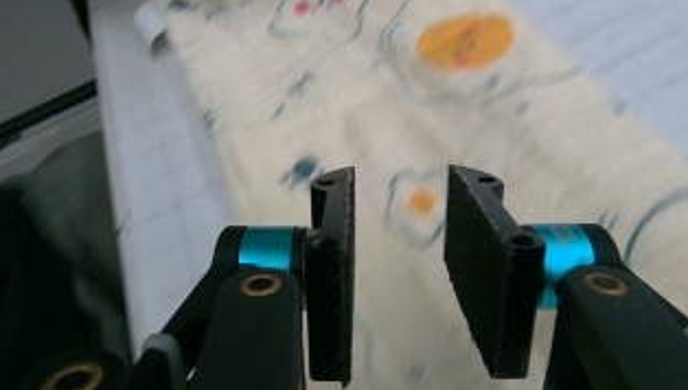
Between point (60, 82) and point (375, 176), the nearer to the camera turns out to be point (375, 176).
When point (226, 18) and point (198, 200) are compared by distance to the camera, the closer is point (198, 200).
Ranking point (618, 25) and point (461, 1) by depth, the farther comes out as point (461, 1).
Measured from the camera, point (437, 29) is 221 mm away.
The straight-line distance between point (60, 82) and point (375, 176) is 1570 mm.
The vector from point (198, 200) to point (226, 18) has a length of 126 mm.
